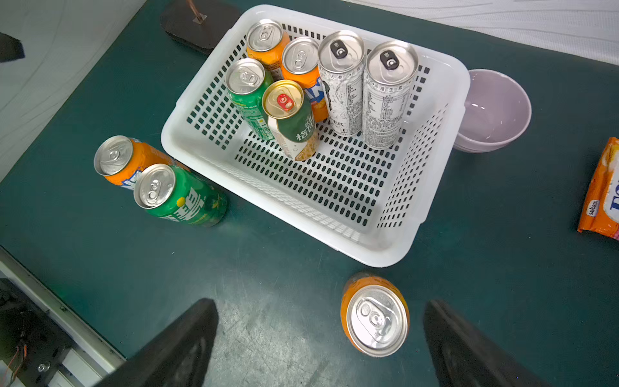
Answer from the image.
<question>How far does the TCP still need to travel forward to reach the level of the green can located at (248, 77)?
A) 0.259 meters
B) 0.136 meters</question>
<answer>A</answer>
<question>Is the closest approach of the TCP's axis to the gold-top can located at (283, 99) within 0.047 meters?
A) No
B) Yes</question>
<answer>A</answer>
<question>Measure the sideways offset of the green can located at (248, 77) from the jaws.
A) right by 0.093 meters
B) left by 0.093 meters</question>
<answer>B</answer>
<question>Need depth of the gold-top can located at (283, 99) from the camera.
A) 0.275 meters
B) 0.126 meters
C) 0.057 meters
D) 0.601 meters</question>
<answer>A</answer>
